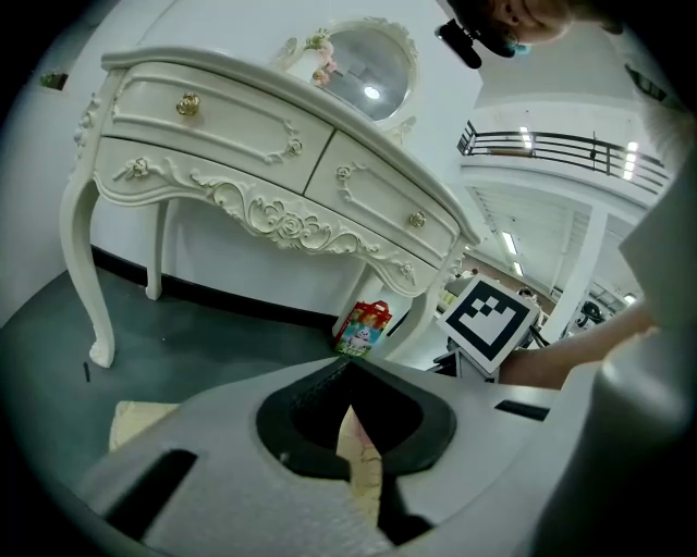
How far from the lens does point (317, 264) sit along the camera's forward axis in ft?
2.48

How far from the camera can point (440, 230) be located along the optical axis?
1.066 feet

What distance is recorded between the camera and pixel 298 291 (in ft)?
2.57

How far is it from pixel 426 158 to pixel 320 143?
712 millimetres

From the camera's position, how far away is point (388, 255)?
1.054ft

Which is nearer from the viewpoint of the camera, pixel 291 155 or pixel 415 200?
pixel 291 155

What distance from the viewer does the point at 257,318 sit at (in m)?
0.76

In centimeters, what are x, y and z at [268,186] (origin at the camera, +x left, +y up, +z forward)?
(11.5, 13.0, 20.9)

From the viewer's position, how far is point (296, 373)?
0.266ft

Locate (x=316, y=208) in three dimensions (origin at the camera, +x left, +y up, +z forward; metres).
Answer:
(0.049, 0.108, 0.249)

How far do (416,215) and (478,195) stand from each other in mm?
3942

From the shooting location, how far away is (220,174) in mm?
172

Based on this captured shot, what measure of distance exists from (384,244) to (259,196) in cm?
23.2

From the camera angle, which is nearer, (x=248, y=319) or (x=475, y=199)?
(x=248, y=319)

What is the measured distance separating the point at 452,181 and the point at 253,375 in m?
3.73

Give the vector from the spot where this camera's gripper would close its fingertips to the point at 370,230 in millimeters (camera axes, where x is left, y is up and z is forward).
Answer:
(-35, 137, 184)

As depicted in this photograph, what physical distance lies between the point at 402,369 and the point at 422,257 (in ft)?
1.00

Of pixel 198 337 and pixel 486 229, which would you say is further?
pixel 486 229

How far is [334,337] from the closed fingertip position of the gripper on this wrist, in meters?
0.82

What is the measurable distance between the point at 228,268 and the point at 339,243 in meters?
0.60

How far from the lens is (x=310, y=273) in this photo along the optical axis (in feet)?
2.51

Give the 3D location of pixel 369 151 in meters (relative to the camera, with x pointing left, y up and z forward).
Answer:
(-0.036, 0.202, 0.228)

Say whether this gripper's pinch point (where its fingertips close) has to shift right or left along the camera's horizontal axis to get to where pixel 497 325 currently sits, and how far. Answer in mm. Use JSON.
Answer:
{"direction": "right", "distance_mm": 104}

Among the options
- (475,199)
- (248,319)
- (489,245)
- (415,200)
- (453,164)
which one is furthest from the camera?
(489,245)

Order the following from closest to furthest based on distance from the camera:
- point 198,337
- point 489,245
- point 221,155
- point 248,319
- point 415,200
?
point 221,155
point 415,200
point 198,337
point 248,319
point 489,245

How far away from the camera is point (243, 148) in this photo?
0.17 meters

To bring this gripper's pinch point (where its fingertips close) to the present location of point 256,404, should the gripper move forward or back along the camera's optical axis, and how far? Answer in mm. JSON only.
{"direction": "back", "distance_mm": 58}
